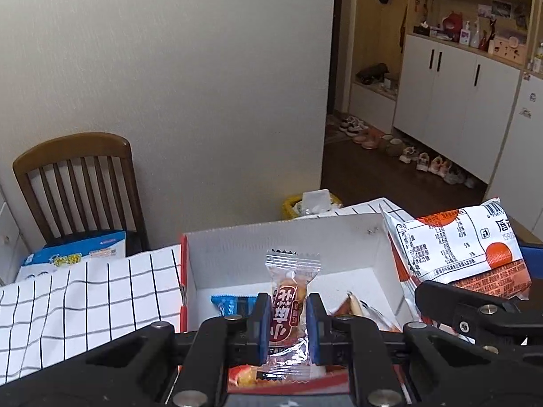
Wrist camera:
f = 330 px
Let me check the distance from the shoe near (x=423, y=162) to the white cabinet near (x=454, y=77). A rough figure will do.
686 millimetres
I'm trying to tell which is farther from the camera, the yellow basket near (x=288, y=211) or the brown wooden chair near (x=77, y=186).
the yellow basket
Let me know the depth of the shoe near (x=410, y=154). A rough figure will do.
2354 millimetres
